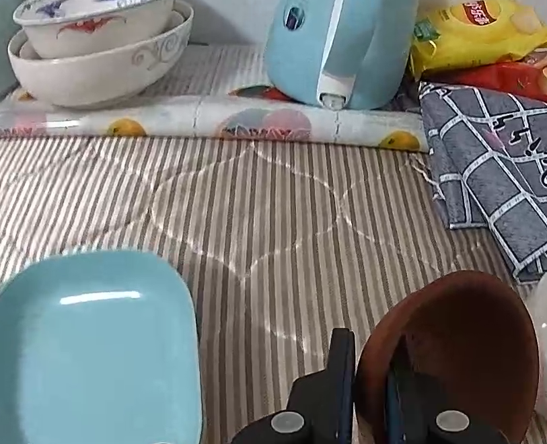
Estimate the camera's range to the point at [387, 121]. No need to be exact. Write numbers in words. Answer: Fourteen inches
What's the straight distance from the point at [387, 121] over to the point at [418, 436]? No need to be exact. Write numbers in words. Answer: Thirteen inches
the depth at the point at [53, 48]? No need to be exact. Write numbers in words. Answer: Twelve inches
How far is the point at [197, 15] from me, looking through this camera? No need to be exact. Write numbers in words. Answer: Eighteen inches
Tell me the distance from the viewpoint to the point at [418, 436]. No need to be exact. Write numbers in words. Answer: Three inches
Of the point at [409, 420] and the point at [517, 231], which has the smaller depth? Answer: The point at [409, 420]
